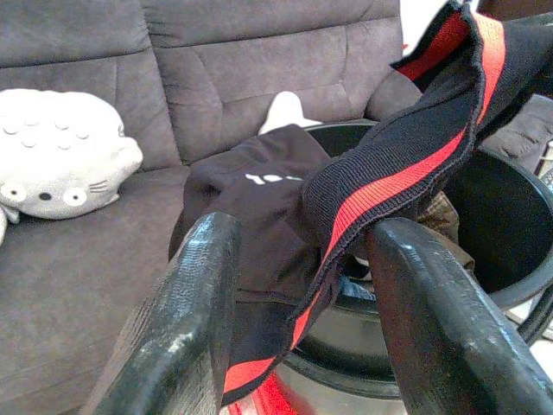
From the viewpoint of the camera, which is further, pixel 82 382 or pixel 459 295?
pixel 82 382

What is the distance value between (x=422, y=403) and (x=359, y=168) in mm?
63

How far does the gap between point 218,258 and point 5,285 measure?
748 mm

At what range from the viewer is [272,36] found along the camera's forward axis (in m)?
1.102

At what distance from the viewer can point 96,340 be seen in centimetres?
62.8

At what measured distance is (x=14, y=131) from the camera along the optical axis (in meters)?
0.691

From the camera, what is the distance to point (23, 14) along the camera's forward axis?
0.847 m

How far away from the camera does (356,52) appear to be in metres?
1.194

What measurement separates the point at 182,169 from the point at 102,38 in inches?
15.78

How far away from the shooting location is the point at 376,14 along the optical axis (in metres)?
1.216

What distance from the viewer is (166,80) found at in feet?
3.296

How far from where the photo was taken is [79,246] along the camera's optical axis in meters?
0.705

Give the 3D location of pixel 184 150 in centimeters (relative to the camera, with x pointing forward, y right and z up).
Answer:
(103.1, -27.8, 16.4)

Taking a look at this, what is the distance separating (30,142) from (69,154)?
7.1cm

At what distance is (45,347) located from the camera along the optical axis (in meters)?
0.600

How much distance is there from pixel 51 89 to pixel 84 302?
58.4 cm

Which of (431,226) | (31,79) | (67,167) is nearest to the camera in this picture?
(431,226)

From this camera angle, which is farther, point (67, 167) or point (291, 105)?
point (291, 105)

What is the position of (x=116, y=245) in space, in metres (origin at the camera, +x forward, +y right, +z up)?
(0.713, -0.332, -0.080)

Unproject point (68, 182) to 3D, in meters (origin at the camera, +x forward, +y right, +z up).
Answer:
(0.731, -0.441, 0.050)

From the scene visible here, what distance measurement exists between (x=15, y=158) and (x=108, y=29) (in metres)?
0.453

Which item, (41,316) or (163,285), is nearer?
(163,285)

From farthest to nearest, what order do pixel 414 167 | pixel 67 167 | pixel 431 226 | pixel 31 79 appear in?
1. pixel 31 79
2. pixel 67 167
3. pixel 431 226
4. pixel 414 167
